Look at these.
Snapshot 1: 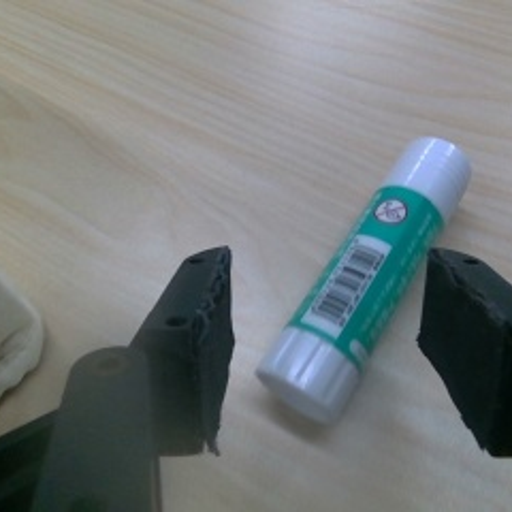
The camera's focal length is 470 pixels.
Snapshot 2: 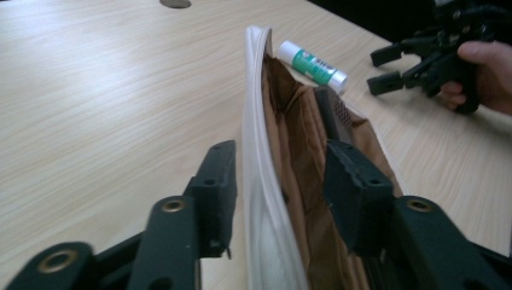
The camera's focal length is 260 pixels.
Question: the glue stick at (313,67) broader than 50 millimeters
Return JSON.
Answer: {"estimate": false}

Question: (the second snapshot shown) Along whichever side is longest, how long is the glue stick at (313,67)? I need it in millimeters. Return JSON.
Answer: {"estimate_mm": 98}

